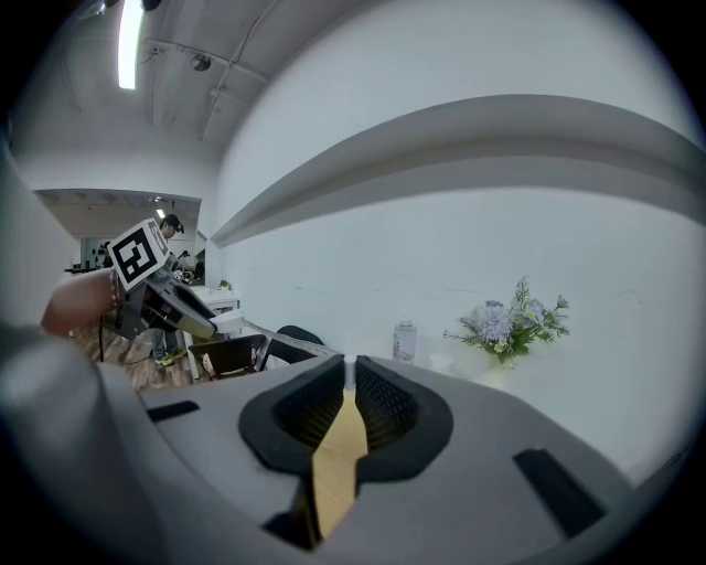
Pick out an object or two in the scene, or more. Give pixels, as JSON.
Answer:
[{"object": "tape", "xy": [289, 342]}]

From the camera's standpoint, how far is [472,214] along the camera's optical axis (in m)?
0.369

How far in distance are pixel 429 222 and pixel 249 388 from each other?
20.01 inches

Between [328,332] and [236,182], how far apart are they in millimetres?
1402

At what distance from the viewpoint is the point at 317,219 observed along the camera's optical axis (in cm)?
72.5

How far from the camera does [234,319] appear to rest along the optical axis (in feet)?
0.727

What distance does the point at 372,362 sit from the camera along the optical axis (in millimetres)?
96

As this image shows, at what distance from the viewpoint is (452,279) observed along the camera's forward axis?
0.408 metres

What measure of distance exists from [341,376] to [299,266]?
30.15 inches

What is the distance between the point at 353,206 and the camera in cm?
60.2

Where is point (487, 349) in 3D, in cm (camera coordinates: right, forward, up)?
(25.2, 24.8, -13.7)

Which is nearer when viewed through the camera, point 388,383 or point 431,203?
point 388,383

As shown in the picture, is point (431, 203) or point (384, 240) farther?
point (384, 240)

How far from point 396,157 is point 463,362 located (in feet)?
2.189

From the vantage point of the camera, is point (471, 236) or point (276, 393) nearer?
point (276, 393)

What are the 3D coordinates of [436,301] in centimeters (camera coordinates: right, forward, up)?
(23.4, 43.6, -7.2)

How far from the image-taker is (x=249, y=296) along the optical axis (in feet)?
4.152

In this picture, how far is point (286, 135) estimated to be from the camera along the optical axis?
0.625 metres
